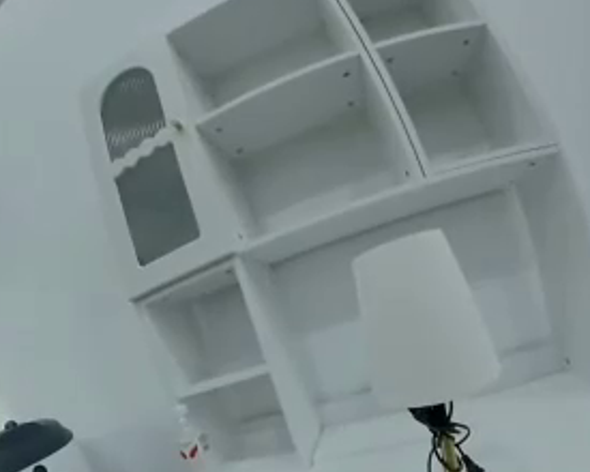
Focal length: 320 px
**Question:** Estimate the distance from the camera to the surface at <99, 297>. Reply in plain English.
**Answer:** The depth at the surface at <99, 297> is 107.5cm.

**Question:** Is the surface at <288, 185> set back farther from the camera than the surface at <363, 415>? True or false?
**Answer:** True.

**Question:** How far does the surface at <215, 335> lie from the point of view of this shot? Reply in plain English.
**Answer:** The picture puts the surface at <215, 335> at a depth of 93.0cm.

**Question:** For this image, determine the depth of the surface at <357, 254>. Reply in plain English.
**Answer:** The surface at <357, 254> is at a depth of 89.0cm.

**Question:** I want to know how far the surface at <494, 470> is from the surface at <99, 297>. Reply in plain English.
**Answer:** A string stretched from the surface at <494, 470> to the surface at <99, 297> would measure 127.5cm.

